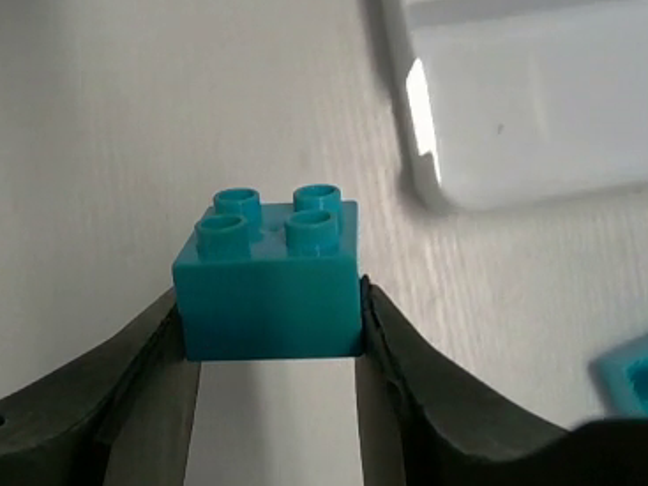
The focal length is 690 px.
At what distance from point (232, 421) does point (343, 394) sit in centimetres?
4.5

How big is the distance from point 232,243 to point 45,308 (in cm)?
18.0

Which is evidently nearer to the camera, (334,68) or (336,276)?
(336,276)

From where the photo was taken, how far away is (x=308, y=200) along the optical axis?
0.435ft

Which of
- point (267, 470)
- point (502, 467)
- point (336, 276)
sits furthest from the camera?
point (267, 470)

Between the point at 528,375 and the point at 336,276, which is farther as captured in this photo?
the point at 528,375

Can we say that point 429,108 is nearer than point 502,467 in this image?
No

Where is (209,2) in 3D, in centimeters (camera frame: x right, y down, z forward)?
(-4.7, -9.9, 28.2)

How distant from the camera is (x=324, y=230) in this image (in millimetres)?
119

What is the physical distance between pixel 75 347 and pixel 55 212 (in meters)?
0.054

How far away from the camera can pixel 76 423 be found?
75 mm

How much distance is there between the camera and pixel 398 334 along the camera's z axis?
0.114 metres

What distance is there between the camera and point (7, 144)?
10.80 inches

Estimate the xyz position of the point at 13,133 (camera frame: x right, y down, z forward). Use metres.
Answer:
(-0.126, -0.044, 0.275)

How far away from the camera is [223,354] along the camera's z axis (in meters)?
0.127

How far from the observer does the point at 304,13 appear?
0.930 ft

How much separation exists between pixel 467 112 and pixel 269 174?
8.4cm

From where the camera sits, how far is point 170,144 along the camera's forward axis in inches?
10.94

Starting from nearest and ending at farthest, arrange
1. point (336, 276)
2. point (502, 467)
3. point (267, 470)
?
point (502, 467), point (336, 276), point (267, 470)

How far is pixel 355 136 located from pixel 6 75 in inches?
5.70

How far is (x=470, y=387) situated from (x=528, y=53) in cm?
22.5

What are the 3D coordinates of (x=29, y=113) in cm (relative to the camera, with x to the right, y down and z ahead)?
(-12.0, -5.2, 27.5)

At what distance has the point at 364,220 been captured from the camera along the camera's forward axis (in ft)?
0.920
